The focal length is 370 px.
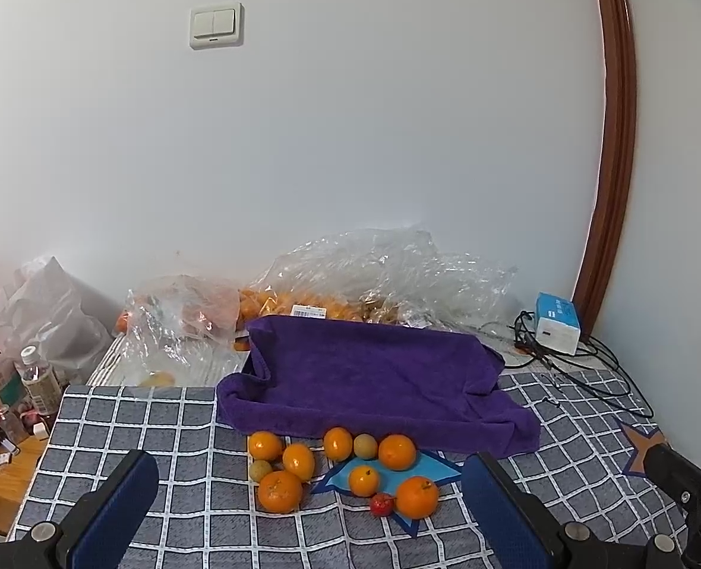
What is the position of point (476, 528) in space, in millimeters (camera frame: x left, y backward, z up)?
(-129, -276, -225)

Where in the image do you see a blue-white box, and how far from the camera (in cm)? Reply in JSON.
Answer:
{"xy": [558, 323], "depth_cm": 59.7}

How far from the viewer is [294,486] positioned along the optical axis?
0.942 ft

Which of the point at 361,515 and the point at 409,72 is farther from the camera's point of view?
the point at 409,72

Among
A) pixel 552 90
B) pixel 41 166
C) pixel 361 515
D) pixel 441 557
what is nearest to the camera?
pixel 441 557

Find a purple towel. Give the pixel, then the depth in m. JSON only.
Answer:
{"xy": [365, 382], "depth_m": 0.469}

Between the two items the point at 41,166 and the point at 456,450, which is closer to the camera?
the point at 456,450

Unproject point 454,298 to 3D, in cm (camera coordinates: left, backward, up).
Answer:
(-18.9, -64.5, -2.1)

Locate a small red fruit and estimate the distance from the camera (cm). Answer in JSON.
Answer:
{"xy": [381, 504], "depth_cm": 28.8}

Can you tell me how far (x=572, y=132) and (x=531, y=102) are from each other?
119 millimetres

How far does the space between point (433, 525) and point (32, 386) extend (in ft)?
1.928

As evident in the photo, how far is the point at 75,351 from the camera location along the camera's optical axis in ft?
1.707

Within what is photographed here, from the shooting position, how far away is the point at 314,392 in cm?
43.9

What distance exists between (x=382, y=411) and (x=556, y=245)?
572 mm

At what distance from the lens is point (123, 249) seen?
1.975ft

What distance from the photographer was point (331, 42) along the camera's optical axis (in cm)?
52.4

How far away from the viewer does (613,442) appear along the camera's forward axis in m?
0.387

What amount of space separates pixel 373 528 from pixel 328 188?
0.523 m

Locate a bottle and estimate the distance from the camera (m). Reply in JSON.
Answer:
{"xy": [38, 379], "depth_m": 0.391}

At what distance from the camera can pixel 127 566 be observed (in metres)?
0.191

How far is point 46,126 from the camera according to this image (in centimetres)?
47.6
